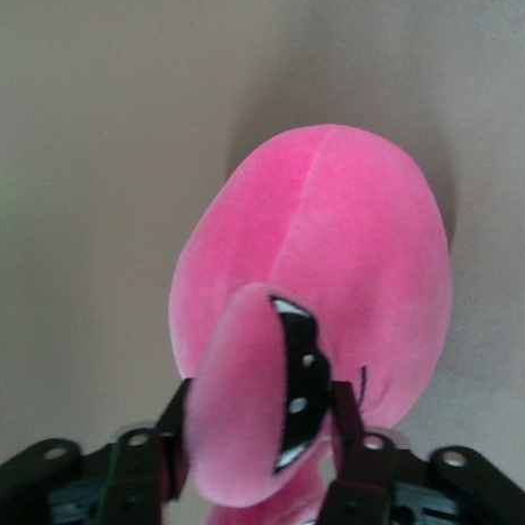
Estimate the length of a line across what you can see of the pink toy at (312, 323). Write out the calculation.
Physical size ~ 12.0 cm
Opposite edges: (173, 341), (449, 307)
Size in pixels = sqrt((449 - 173)**2 + (341 - 307)**2) = 278 px
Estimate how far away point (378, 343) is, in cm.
15.9
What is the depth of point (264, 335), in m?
0.121
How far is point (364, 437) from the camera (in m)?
0.120
